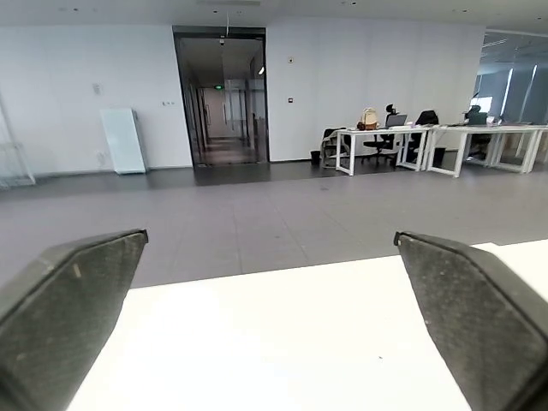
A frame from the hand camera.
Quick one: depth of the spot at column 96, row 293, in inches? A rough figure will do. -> Approximately 3 in.
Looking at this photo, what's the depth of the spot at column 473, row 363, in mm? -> 62 mm or so.
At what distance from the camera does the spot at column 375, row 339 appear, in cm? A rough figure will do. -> That's 28 cm.
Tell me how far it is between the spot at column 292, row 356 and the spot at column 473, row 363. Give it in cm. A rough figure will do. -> 23 cm or so.
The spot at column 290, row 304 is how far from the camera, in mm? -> The spot at column 290, row 304 sits about 338 mm away.
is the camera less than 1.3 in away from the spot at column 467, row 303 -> No.
